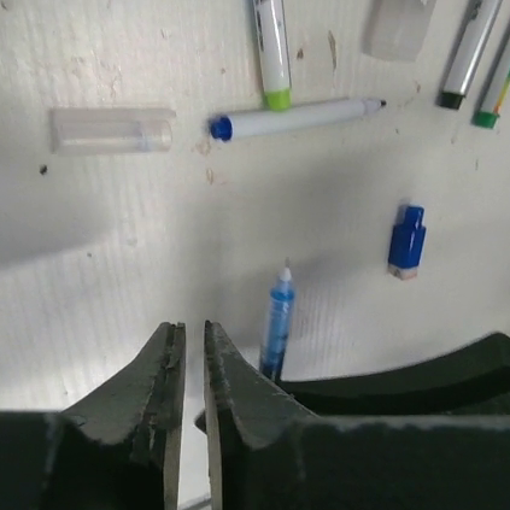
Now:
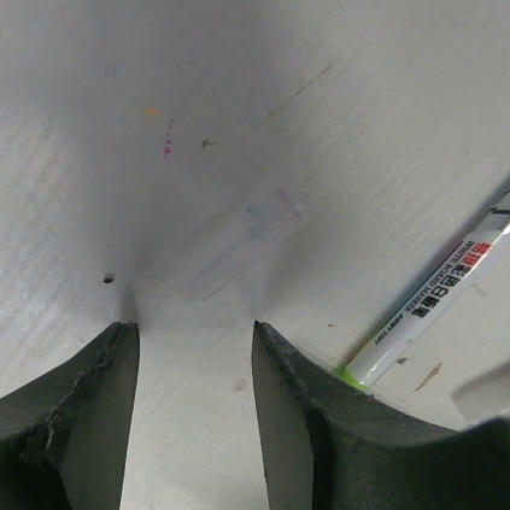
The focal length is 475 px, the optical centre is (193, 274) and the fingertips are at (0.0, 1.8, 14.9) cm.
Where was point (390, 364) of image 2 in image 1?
[289, 61]
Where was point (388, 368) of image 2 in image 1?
[293, 66]
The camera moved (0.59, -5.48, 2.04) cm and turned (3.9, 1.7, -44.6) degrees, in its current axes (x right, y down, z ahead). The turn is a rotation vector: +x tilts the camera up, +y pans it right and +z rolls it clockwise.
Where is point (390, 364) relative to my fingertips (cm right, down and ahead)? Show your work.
In image 1: (289, 61)
Lens distortion: small
Without the rotation = (289, 61) rotated by (-3.9, -1.7, 44.6) degrees = (380, 216)
Shift in y = 216 - 364 = -148 px
Pixels from centre = 216 - 274 = -58 px
Depth = (focal length * move down - pixels from centre * move ahead) / shift = (475 * (-5.48) - (-58) * 2.04) / (-148) = (-2603 - (-118.32)) / (-148) = -2484.68 / (-148) = 16.8 cm
Right of the camera = (x - centre x) * depth / focal length = (390 - 193) * 16.8 / 475 = 7.0 cm
Down from the camera = (y - centre y) * depth / focal length = (364 - 274) * 16.8 / 475 = 3.2 cm
Offset = (right, down, depth) - fingertips = (7.0, 3.2, 16.8) - (0.0, 1.8, 14.9) = (7.0, 1.4, 1.9) cm
Between the fingers? no
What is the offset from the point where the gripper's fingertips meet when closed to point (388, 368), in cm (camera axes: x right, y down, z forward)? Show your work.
In image 1: (293, 66)
Lens distortion: small
Without the rotation = (293, 66) rotated by (-3.9, -1.7, 44.6) degrees = (380, 222)
Shift in y = 222 - 368 = -146 px
Pixels from centre = 222 - 274 = -52 px
Depth = (focal length * move down - pixels from centre * move ahead) / shift = (475 * (-5.48) - (-52) * 2.04) / (-146) = (-2603 - (-106.08)) / (-146) = -2496.92 / (-146) = 17.1 cm
Right of the camera = (x - centre x) * depth / focal length = (388 - 193) * 17.1 / 475 = 7.0 cm
Down from the camera = (y - centre y) * depth / focal length = (368 - 274) * 17.1 / 475 = 3.4 cm
Offset = (right, down, depth) - fingertips = (7.0, 3.4, 17.1) - (0.0, 1.8, 14.9) = (7.0, 1.6, 2.2) cm
Between the fingers? no
